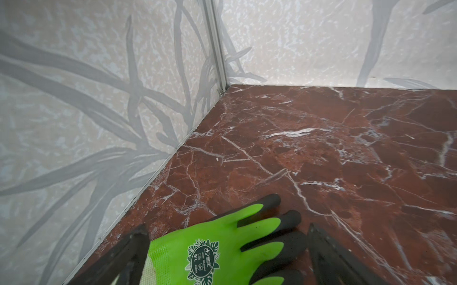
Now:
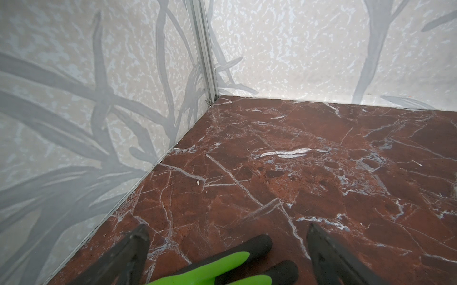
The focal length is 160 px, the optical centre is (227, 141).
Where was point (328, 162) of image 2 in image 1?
[330, 139]
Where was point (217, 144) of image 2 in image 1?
[231, 128]
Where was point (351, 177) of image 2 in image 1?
[349, 150]
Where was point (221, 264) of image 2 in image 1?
[242, 213]
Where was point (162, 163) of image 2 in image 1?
[185, 145]
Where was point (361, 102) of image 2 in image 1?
[365, 85]
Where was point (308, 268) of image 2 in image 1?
[309, 217]
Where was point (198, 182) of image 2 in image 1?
[217, 159]
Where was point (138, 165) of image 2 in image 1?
[163, 148]
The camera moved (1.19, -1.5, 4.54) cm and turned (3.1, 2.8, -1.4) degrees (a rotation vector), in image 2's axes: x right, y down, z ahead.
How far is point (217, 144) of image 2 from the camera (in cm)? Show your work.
Match in image 1: (231, 128)
Lens distortion: small
Without the rotation = (231, 128) rotated by (-3.1, -2.8, 1.4) degrees = (223, 137)
Disparity in y = 137 − 144 = -7 px, too small to triangulate
Depth ≈ 32.2 cm
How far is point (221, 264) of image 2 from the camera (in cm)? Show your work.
Match in image 1: (242, 213)
Lens distortion: small, but non-square pixels can throw off triangulation
Depth ≈ 15.5 cm
